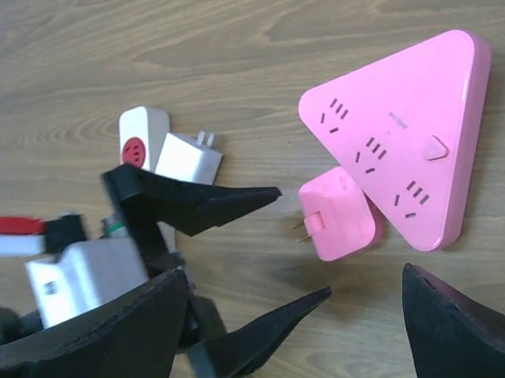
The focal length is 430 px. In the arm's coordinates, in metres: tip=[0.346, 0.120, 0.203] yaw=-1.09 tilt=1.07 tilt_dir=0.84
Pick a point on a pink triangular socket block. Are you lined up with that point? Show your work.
Pink triangular socket block: at (398, 120)
Spot straight below the gripper: (439, 265)
Error right in the image: about -0.010 m
Error up in the image: about 0.093 m
Image right, in the arm's axes = (cos(yaw), sin(yaw)) = (cos(-1.09), sin(-1.09)) = (0.462, -0.887)
Image up, in the arm's axes = (-sin(yaw), cos(yaw)) = (0.887, 0.462)
Move = error right * image right + error up * image up = -0.010 * (0.462, -0.887) + 0.093 * (0.887, 0.462) = (0.078, 0.052) m
Target = tip + move = (0.346, 0.120) + (0.078, 0.052) = (0.424, 0.172) m
Length of the move = sqrt(0.078^2 + 0.052^2) = 0.094 m
Lined up (within 0.02 m)? 0.094 >= 0.02, so no
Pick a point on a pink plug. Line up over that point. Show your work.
Pink plug: at (341, 220)
Spot straight below the gripper: (439, 265)
Error right in the image: about -0.067 m
Error up in the image: about 0.034 m
Image right, in the arm's axes = (cos(yaw), sin(yaw)) = (cos(-1.09), sin(-1.09)) = (0.462, -0.887)
Image up, in the arm's axes = (-sin(yaw), cos(yaw)) = (0.887, 0.462)
Move = error right * image right + error up * image up = -0.067 * (0.462, -0.887) + 0.034 * (0.887, 0.462) = (-0.001, 0.075) m
Target = tip + move = (0.346, 0.120) + (-0.001, 0.075) = (0.345, 0.195) m
Length of the move = sqrt((-0.001)^2 + 0.075^2) = 0.075 m
Already lined up (within 0.02 m)? 0.075 >= 0.02, so no
